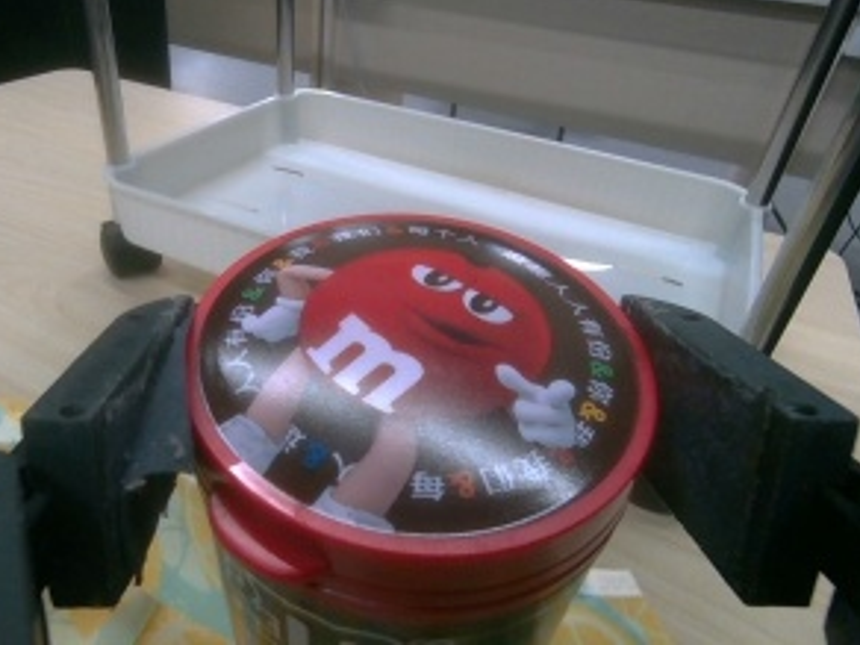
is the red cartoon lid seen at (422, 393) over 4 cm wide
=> yes
